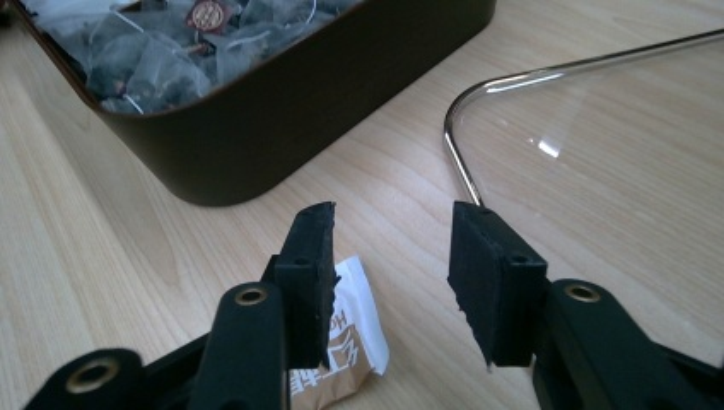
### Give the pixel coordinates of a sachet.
(345, 351)

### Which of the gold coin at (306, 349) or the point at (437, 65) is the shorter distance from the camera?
gold coin not found

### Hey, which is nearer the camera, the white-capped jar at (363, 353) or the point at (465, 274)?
no white-capped jar in this image

